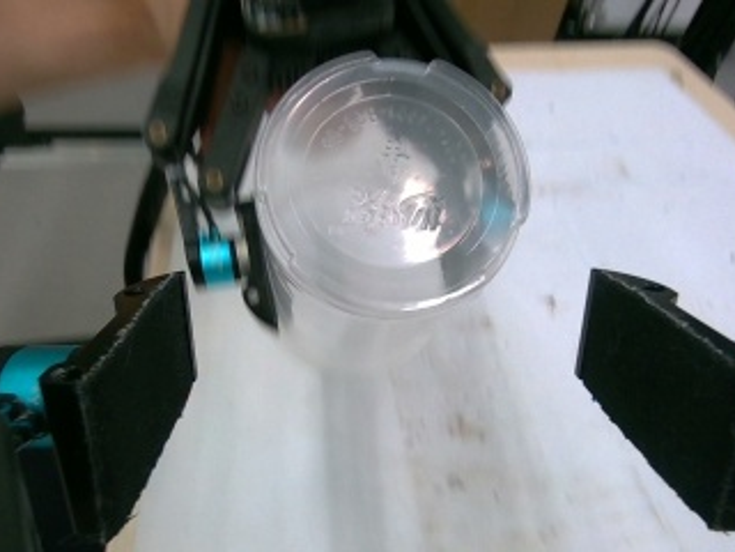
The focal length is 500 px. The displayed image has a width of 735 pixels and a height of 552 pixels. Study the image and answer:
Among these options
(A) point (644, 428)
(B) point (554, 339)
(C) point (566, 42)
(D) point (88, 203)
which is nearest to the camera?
(A) point (644, 428)

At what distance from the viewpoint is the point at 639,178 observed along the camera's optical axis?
0.441 m

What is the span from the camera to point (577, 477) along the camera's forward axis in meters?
0.271

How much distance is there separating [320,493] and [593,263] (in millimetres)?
252

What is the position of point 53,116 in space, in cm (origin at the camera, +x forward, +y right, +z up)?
(140.6, -92.9, 47.4)

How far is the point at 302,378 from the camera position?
0.295 m

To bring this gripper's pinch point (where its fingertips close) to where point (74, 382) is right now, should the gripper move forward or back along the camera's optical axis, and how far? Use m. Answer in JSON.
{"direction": "back", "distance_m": 0.052}

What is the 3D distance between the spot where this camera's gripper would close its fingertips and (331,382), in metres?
0.191

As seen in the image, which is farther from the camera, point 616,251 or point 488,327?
point 616,251

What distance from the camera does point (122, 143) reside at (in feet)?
4.461

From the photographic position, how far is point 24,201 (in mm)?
1190

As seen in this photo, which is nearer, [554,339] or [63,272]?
[554,339]

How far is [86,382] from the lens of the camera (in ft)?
0.203

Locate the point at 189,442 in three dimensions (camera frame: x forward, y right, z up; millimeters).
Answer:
(264, -97, -91)

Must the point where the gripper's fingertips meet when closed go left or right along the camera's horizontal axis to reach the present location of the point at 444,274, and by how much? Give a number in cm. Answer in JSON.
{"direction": "right", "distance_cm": 1.8}

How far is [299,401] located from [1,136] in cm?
31.8

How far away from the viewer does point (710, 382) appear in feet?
0.233

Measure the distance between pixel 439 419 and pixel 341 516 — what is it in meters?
0.076

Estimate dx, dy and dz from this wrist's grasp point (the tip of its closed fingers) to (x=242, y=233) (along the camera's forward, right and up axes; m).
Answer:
(0.033, -0.038, 0.021)

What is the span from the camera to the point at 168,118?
0.483 feet

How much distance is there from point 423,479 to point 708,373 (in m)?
0.214

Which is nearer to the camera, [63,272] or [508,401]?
[508,401]

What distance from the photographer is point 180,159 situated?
14.9 cm

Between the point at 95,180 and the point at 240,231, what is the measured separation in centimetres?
132.1

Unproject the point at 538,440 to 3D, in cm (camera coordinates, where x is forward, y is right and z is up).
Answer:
(28.2, 9.4, -9.1)

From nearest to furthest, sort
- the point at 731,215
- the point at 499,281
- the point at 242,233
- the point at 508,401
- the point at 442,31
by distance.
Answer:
the point at 242,233 < the point at 442,31 < the point at 508,401 < the point at 499,281 < the point at 731,215

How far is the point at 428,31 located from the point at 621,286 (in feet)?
0.399
